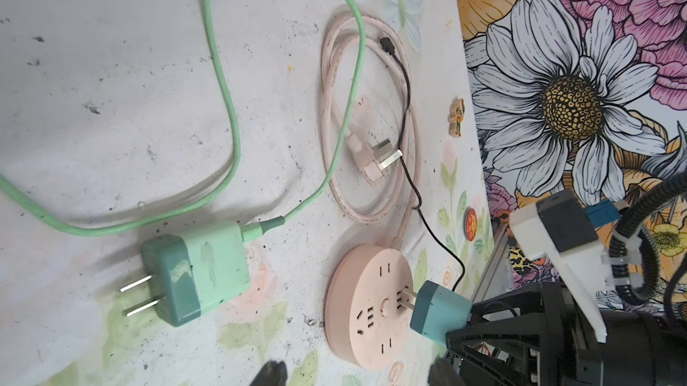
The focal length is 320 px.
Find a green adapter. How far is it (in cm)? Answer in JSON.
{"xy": [196, 264], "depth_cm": 16.5}
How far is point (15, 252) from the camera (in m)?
0.13
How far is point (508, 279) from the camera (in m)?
0.69
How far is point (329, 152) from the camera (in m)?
0.27
